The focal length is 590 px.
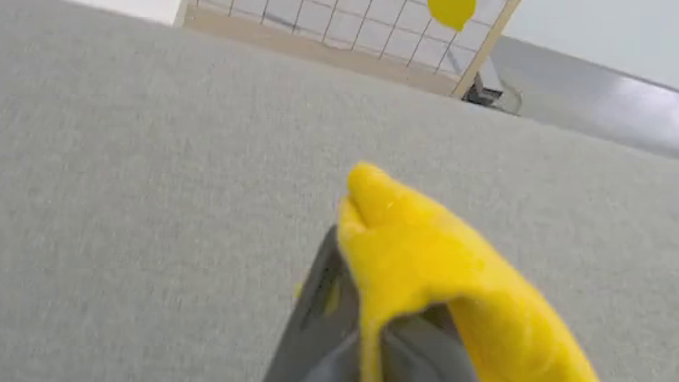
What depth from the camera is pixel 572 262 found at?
1.128ft

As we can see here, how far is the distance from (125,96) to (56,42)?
0.058 m

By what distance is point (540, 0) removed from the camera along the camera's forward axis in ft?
3.597

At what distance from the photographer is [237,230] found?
281 millimetres

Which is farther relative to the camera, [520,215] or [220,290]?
[520,215]

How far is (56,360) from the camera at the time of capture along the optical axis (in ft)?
0.714

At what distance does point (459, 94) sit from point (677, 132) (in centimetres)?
64.3

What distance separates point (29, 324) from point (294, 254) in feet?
0.377

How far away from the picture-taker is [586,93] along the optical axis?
1.299 metres

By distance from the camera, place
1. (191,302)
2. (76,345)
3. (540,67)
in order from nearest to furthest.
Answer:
(76,345), (191,302), (540,67)

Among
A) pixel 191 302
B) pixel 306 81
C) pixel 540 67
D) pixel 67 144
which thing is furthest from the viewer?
pixel 540 67

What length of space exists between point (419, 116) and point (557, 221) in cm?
11.4

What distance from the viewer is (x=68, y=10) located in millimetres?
365

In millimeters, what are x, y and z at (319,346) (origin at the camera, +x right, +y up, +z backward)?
(-3, -21, -78)

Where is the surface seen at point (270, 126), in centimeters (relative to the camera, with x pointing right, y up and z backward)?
(-4.0, 3.8, -34.3)

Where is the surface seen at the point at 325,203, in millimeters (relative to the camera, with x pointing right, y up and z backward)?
(-7, -7, -311)

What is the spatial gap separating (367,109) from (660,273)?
0.703 ft

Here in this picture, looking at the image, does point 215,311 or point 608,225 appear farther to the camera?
point 608,225

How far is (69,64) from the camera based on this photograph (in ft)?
1.069

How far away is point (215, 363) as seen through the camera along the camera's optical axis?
0.772 feet

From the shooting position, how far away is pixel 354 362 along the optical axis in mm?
78

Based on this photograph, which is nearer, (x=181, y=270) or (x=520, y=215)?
(x=181, y=270)

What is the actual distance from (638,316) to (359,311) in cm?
30.7
